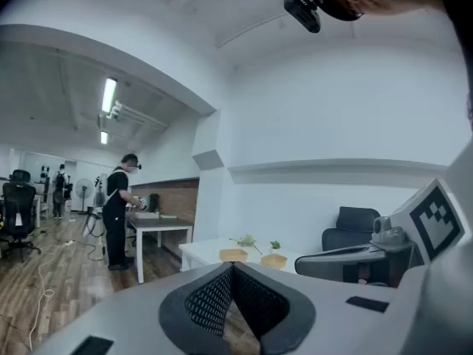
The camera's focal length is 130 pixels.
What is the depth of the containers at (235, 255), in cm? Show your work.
True size ≈ 16.8 cm
Endpoints: (219, 254), (247, 256)
Size in the image = √((247 − 219)² + (256 − 254)²) = 28 px
Distance = focal length × true size ÷ size in the image = 130 × 16.8 ÷ 28 = 78.0 cm
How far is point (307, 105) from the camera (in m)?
0.894
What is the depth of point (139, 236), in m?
1.252
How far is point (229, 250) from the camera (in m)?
0.780
